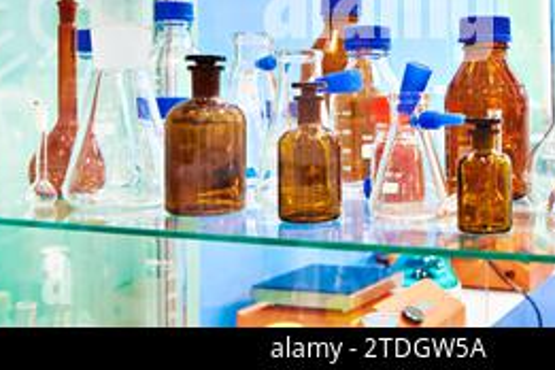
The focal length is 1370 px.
Question: Is the gap between the camera and the conical flask seen at <118, 128> smaller than 100 centimetres?
Answer: No.

Question: Camera-to-brown reagent bottle seen at <488, 96> range? Round it. Don't use digits.
Answer: One hundred fifty-one centimetres.

Question: What distance is there between the conical flask seen at <118, 128> and the brown reagent bottle seen at <488, 96>? Round it. Don't use digits.
Answer: Forty-two centimetres.

Question: the depth at the spot at pixel <424, 137>? Round it. Don't use digits.
Answer: One hundred forty-three centimetres.

